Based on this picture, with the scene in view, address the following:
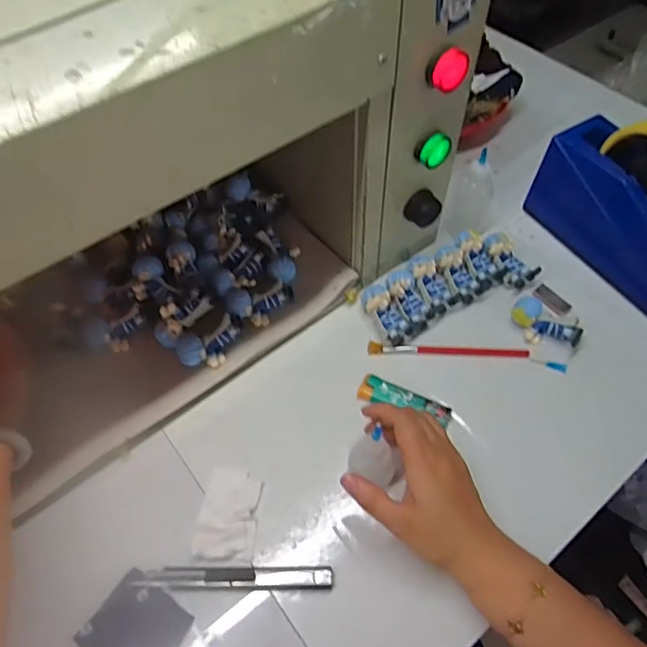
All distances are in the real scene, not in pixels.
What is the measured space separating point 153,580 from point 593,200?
0.498 meters

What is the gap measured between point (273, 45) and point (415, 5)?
0.103 meters

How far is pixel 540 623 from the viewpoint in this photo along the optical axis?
1.078 feet

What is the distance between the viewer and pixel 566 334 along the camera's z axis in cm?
46.9

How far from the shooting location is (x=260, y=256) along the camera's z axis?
0.503m

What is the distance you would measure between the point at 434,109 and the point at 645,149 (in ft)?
0.709

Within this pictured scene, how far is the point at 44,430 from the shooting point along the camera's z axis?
41.4 centimetres

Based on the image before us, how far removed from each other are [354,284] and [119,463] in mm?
258

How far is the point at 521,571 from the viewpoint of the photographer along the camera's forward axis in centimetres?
34.2

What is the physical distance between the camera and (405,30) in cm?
32.3

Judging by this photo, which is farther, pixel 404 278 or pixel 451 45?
pixel 404 278

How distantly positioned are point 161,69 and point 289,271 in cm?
26.7

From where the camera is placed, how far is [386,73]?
340mm

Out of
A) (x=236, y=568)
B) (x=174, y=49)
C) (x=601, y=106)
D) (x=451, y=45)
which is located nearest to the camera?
(x=174, y=49)

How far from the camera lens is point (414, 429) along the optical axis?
37.6 centimetres

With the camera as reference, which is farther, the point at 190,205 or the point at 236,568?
the point at 190,205

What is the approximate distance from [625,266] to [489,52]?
0.318 metres

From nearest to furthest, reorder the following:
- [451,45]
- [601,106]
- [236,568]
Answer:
[451,45], [236,568], [601,106]

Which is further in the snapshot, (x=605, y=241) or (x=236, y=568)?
(x=605, y=241)

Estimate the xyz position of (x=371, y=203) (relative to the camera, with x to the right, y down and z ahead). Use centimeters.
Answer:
(3.9, -9.8, 43.0)

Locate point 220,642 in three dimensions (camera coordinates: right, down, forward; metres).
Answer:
(-0.070, 0.219, 0.361)

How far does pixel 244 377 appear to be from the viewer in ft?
1.540

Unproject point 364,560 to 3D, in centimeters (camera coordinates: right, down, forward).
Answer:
(3.0, 17.3, 38.4)
